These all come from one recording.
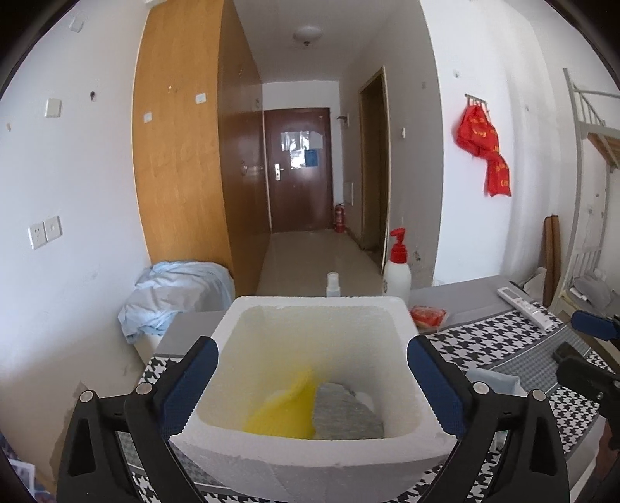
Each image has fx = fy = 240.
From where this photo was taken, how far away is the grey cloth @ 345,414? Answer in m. 0.204 meters
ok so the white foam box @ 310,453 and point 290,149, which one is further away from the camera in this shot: point 290,149
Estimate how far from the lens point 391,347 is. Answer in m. 0.204 meters
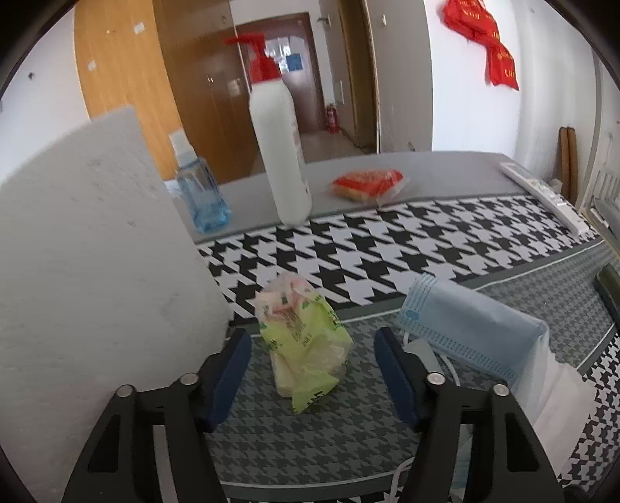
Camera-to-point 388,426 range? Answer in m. 0.107 meters
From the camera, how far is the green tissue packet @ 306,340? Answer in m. 0.125 meters
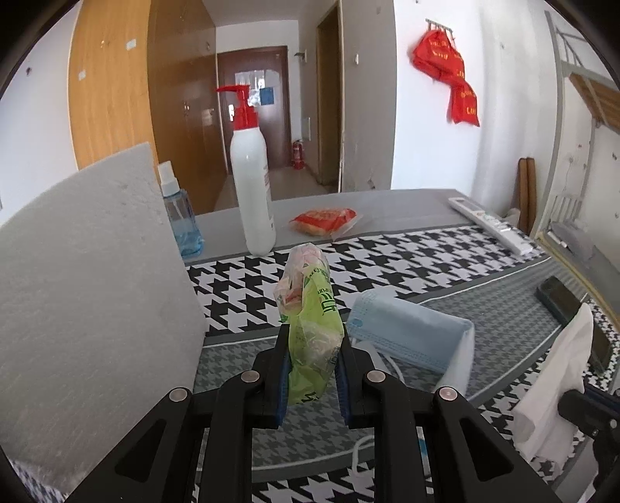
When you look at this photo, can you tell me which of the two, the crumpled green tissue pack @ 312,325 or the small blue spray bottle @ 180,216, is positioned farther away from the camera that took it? the small blue spray bottle
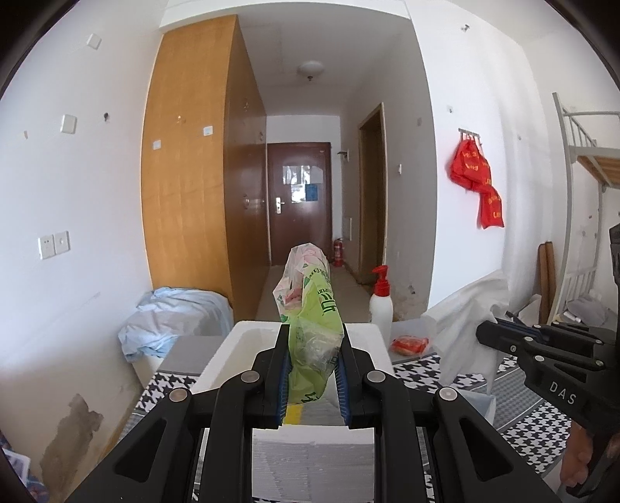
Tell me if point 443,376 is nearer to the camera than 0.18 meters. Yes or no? yes
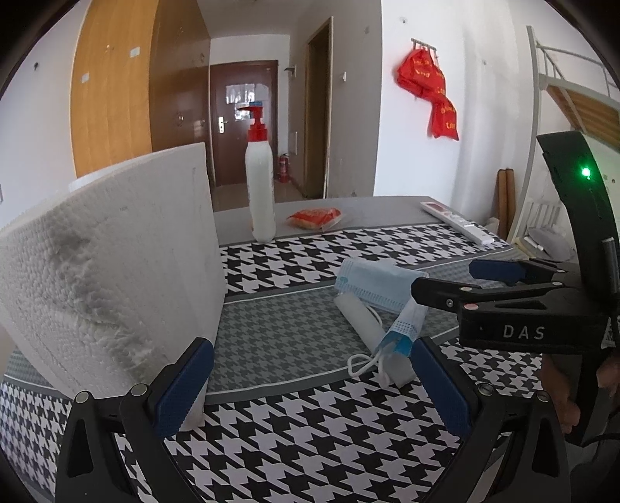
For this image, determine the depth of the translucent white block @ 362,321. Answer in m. 0.206 meters
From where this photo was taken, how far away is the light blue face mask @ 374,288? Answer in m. 0.231 meters
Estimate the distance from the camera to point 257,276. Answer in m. 0.281 meters
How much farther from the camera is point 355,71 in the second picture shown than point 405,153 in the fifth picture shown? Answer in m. 0.518 meters
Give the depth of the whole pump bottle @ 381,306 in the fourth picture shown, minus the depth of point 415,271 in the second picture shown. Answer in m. 0.218 meters
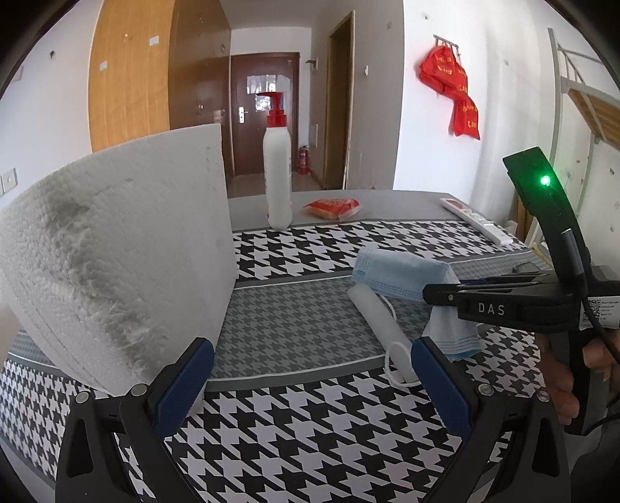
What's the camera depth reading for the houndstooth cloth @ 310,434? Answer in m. 0.126 meters
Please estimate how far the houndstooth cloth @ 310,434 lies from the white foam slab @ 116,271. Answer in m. 0.140 meters
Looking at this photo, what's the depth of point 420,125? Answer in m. 1.093 meters
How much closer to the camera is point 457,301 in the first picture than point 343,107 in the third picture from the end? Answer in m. 2.536 meters
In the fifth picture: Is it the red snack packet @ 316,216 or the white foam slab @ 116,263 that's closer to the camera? the white foam slab
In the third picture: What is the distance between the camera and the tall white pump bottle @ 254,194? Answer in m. 0.237 meters
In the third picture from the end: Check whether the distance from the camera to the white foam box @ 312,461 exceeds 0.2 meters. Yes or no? no
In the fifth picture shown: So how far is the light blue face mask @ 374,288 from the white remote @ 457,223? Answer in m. 0.306 meters
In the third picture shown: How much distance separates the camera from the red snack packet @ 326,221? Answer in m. 0.303 meters
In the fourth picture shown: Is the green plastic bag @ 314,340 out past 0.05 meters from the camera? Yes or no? yes
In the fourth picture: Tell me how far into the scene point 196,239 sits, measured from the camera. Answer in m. 1.312 meters
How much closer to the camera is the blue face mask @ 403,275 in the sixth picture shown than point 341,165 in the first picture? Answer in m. 3.326 meters
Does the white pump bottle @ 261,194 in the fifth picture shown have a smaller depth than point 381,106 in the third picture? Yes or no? yes
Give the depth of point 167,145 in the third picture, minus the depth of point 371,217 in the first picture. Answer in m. -1.691 meters
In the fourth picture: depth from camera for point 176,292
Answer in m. 1.318 meters
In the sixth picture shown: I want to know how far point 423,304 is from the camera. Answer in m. 0.221 meters
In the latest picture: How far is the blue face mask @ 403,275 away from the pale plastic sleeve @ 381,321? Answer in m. 0.050 meters
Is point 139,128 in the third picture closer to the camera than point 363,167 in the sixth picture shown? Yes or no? yes
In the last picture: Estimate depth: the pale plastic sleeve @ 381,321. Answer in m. 0.191 meters
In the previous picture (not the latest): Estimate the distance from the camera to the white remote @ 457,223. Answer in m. 0.404 meters
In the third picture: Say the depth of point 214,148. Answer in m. 2.481 meters
